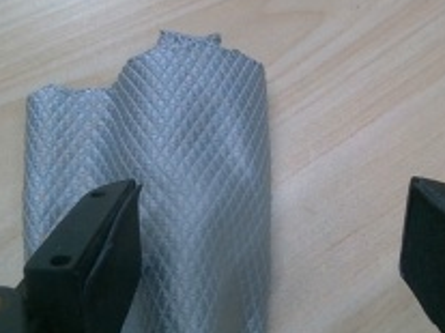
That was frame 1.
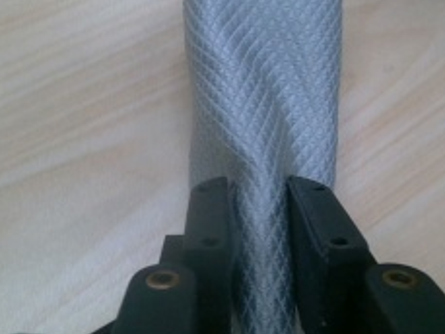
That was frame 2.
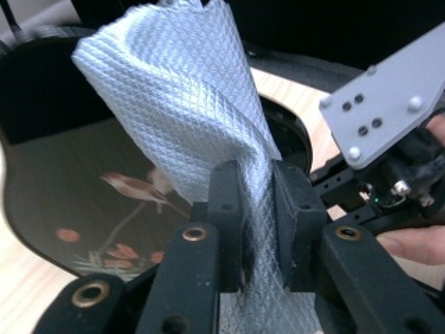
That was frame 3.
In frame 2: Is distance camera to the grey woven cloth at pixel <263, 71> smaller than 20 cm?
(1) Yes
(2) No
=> 1
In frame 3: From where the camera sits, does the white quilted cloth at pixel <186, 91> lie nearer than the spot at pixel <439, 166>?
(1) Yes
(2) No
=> 1
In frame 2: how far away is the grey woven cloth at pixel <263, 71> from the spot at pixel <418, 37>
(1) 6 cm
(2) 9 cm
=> 2
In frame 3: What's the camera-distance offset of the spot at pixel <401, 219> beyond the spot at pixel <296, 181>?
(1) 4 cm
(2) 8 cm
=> 2
